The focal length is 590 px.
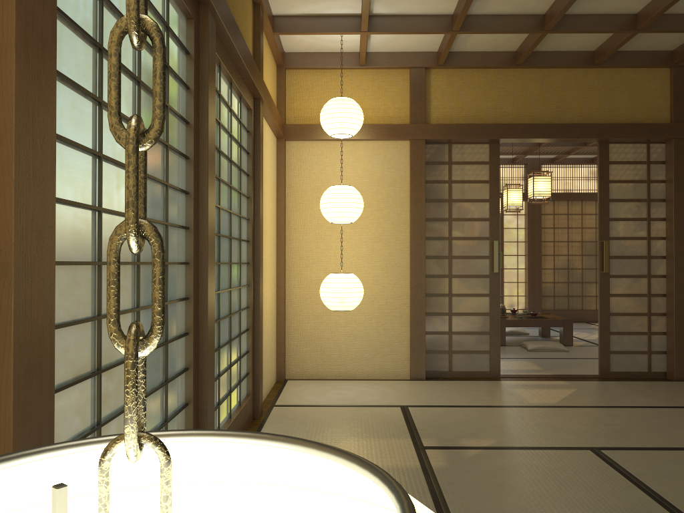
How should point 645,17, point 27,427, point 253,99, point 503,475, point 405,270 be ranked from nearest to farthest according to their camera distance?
point 27,427 < point 503,475 < point 253,99 < point 645,17 < point 405,270

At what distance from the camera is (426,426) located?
12.8ft

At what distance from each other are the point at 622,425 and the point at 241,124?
10.4ft

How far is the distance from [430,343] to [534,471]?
8.59 ft

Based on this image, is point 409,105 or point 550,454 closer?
point 550,454

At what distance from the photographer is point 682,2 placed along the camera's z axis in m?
4.45

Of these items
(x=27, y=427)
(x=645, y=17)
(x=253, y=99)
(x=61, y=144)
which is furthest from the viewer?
(x=645, y=17)

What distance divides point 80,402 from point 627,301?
5.31 m

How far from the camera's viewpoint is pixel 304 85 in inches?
219

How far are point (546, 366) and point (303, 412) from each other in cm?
307

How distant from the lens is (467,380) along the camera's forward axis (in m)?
5.42

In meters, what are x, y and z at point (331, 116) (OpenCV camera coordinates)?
(-0.08, -1.12, 4.72)

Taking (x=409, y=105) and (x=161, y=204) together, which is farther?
(x=409, y=105)

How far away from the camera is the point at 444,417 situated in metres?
4.12

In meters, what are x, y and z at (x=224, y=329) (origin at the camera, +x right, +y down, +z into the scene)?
(-0.65, 0.41, 3.30)

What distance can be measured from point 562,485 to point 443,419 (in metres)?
1.26

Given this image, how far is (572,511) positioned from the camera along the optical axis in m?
2.56

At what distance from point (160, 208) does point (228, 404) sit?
5.26 feet

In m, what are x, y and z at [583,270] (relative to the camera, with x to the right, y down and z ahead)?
(4.41, 0.25, 10.83)

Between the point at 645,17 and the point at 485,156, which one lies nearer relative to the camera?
the point at 645,17

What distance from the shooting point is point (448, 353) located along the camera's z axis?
564cm

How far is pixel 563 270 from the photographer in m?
10.8

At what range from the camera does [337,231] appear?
5.54 metres
